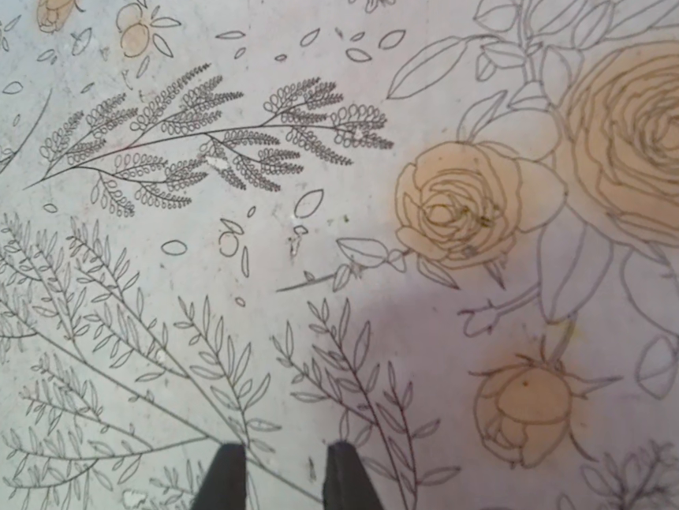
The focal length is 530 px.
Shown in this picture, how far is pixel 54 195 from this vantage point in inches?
6.07

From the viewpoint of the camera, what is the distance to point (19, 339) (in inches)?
6.10

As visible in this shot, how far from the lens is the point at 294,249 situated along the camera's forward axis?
0.426 feet

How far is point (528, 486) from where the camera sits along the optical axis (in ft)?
0.370

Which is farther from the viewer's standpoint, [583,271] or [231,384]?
[231,384]

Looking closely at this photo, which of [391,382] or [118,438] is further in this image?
[118,438]

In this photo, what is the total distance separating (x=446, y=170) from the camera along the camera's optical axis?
0.120m

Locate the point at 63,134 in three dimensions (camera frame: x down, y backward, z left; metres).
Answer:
(-0.035, -0.155, 0.087)

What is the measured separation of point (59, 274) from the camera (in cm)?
15.2

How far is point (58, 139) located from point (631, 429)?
0.161 meters

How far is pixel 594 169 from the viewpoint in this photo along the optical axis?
0.365ft

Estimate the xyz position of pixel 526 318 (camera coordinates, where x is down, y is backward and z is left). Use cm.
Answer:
(1.1, -11.4, -3.7)

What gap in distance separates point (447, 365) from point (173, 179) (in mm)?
82

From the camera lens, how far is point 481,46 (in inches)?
4.67

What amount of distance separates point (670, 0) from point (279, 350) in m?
0.109

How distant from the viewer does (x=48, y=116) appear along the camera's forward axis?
15.7 centimetres

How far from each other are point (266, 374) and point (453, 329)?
45mm

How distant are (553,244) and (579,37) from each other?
41 millimetres

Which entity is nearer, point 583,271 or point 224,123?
point 583,271

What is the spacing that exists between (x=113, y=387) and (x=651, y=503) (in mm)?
121

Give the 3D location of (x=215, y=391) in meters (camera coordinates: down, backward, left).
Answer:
(0.030, -0.134, 0.031)
